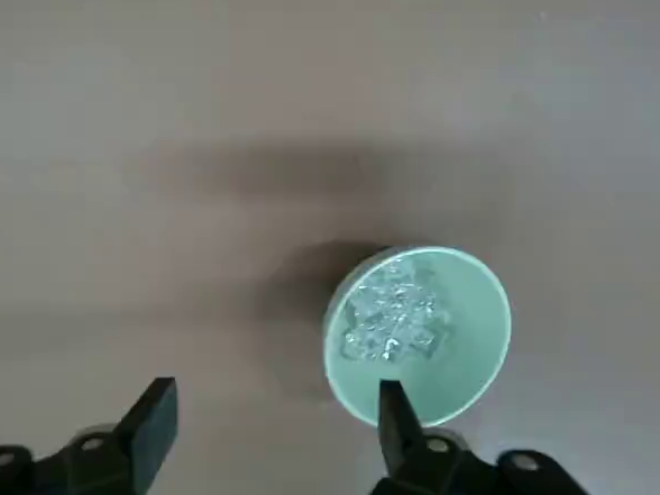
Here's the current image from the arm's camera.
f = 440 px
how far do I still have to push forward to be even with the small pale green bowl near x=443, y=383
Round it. 4 inches.
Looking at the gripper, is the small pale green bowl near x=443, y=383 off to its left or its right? Right.
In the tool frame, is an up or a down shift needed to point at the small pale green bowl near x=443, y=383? Down.
